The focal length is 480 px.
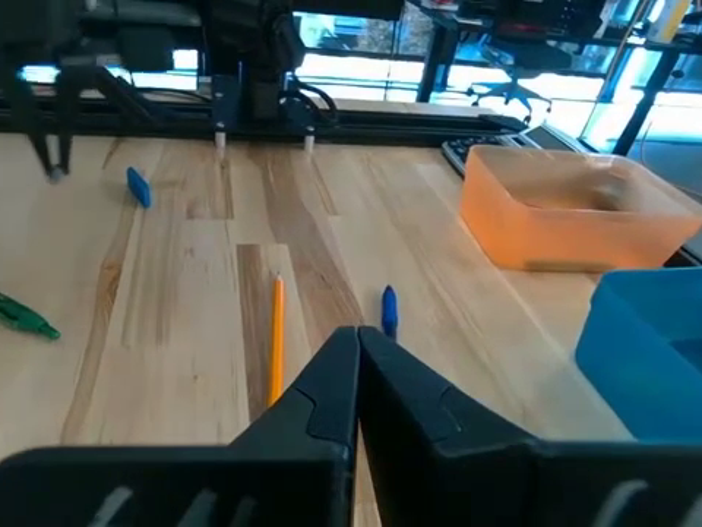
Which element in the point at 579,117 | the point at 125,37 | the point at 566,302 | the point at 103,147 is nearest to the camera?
the point at 125,37

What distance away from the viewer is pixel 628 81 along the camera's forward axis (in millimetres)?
3675

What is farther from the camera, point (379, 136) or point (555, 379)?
point (379, 136)

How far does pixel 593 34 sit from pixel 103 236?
248.6cm

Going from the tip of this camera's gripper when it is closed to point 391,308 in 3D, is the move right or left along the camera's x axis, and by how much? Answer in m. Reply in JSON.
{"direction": "right", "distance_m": 0.026}

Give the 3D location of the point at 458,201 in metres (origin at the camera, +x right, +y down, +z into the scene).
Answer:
(0.115, -0.067, 0.524)

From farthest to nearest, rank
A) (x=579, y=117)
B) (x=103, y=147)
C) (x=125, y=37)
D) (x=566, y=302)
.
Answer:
(x=579, y=117)
(x=103, y=147)
(x=566, y=302)
(x=125, y=37)

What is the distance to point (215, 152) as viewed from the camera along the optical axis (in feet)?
1.732

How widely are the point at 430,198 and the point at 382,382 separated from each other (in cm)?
45.4

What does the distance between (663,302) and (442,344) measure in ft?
0.533

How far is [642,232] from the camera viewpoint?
424 mm

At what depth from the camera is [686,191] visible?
3026 millimetres

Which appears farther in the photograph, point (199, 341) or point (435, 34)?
point (435, 34)

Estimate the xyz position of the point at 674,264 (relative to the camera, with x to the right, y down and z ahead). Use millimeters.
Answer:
(307, 1, 472)

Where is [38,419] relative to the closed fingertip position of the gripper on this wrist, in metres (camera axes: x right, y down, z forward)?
(-0.169, 0.064, 0.130)

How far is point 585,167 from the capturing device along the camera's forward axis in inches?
21.10

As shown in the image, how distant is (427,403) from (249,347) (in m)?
0.251

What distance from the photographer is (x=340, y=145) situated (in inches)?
23.60

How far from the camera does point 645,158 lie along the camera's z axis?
3.424 meters

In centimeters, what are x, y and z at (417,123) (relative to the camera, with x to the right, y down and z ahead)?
(9.0, -19.1, 65.9)

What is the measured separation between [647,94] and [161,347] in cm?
350.3

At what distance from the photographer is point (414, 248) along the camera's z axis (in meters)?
0.435

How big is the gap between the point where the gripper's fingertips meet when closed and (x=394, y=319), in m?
0.234

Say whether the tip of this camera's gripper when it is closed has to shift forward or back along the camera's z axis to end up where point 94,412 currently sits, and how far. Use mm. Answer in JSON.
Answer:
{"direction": "forward", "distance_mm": 139}

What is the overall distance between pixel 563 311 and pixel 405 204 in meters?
0.185

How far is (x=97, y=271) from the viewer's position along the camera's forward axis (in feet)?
1.113
